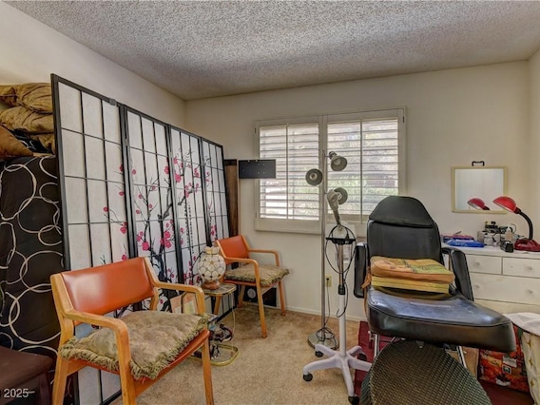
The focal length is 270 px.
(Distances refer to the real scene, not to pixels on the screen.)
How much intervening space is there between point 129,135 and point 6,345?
1459mm

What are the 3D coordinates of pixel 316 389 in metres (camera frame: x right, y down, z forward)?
(0.31, 1.23, 1.80)

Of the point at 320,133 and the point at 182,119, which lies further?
the point at 182,119

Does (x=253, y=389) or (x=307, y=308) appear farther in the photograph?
(x=307, y=308)

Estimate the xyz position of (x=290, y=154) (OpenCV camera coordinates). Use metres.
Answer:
(0.23, -0.54, 3.06)

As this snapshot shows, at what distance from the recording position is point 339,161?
2236mm

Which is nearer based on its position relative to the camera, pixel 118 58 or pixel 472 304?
pixel 472 304

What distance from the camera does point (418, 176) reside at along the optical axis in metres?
2.64

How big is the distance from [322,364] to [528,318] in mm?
1348

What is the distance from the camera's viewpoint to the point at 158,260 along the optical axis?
7.50ft

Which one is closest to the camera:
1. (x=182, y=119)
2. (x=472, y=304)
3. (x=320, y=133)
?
(x=472, y=304)

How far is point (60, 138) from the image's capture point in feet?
5.36

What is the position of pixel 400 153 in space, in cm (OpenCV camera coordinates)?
(129, -48, 266)

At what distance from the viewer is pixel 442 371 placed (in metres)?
1.25

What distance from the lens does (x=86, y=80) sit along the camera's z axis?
7.51 ft

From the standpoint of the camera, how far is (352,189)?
2.81m

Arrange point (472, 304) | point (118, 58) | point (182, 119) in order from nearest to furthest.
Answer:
point (472, 304)
point (118, 58)
point (182, 119)

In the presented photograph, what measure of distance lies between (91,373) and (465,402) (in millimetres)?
1950

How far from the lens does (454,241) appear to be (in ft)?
7.52

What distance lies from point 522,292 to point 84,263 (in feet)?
10.0

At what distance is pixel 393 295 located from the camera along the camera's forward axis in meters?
1.56

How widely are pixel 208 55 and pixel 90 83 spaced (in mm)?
994

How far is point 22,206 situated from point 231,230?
6.47ft
